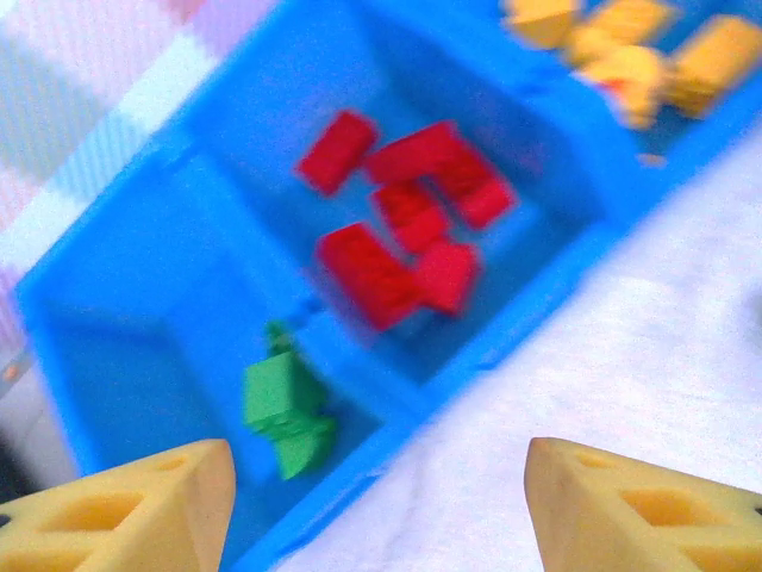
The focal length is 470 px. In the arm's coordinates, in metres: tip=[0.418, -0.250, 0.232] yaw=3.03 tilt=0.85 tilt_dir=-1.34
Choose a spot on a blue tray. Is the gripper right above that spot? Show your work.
Blue tray: at (147, 306)
Spot straight below the gripper: (500, 452)
Gap right in the picture ≈ -0.267 m
Gap up in the picture ≈ 0.112 m
Picture right, in the arm's axes = (cos(yaw), sin(yaw)) = (cos(3.03), sin(3.03)) = (-0.994, 0.111)
Picture up, in the arm's axes = (-sin(yaw), cos(yaw)) = (-0.111, -0.994)
Move = gap right × picture right + gap up × picture up = -0.267 × (-0.994, 0.111) + 0.112 × (-0.111, -0.994) = (0.253, -0.141) m
Goal = tip + move = (0.418, -0.250) + (0.253, -0.141) = (0.671, -0.391) m
Length of the move = √(0.253² + (-0.141)²) = 0.290 m
Lined up (within 0.02 m)? 0.290 ≥ 0.02, so no
